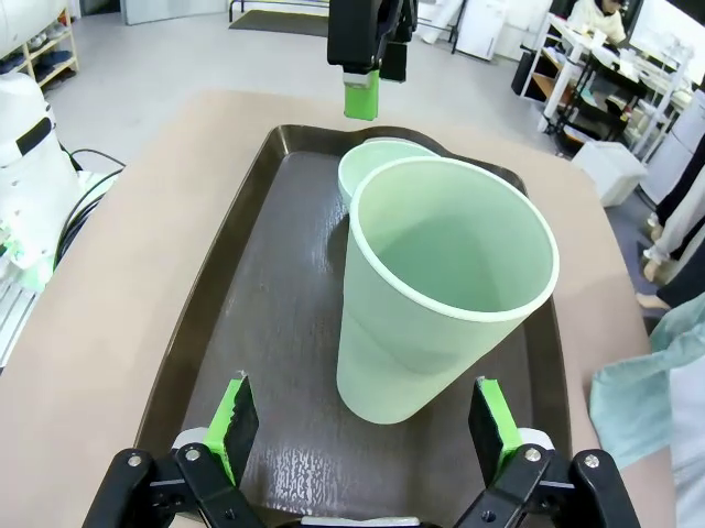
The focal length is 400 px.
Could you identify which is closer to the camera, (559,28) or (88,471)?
(88,471)

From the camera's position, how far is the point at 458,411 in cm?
27.1

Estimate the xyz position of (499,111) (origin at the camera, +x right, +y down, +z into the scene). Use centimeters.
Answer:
(103.7, -116.8, 255.3)

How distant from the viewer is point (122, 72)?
2.268 meters

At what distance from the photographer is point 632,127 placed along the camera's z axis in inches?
95.00

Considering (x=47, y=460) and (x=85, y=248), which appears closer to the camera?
(x=47, y=460)

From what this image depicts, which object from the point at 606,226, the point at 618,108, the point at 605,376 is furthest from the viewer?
the point at 618,108

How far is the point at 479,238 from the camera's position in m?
0.192

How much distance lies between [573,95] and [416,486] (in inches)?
104.85

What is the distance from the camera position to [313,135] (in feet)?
1.412

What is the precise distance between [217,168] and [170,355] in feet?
0.772

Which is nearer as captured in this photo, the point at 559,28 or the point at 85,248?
the point at 85,248

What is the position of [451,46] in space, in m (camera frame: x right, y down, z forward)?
(0.930, -2.191, 3.312)

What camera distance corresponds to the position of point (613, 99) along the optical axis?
2038 mm

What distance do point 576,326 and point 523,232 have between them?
22.7cm

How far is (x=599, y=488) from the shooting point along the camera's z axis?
0.073 m

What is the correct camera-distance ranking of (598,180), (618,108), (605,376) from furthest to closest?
(618,108) > (598,180) > (605,376)

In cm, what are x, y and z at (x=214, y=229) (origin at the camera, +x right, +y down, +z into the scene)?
(-12.9, -4.3, 35.2)

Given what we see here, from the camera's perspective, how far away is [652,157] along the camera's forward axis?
2092 millimetres

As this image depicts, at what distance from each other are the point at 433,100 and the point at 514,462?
2.732 metres

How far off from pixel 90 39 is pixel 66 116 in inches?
65.95

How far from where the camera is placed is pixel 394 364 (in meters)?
0.171

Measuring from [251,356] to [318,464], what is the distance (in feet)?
0.298
